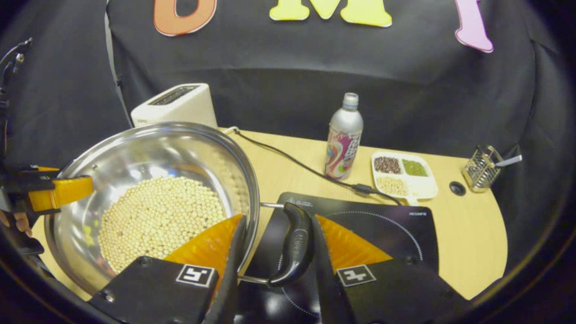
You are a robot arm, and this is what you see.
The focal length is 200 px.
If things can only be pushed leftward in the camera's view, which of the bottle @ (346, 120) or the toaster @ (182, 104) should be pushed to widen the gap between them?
the toaster
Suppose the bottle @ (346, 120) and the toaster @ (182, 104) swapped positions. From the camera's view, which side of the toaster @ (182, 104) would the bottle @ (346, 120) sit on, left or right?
left
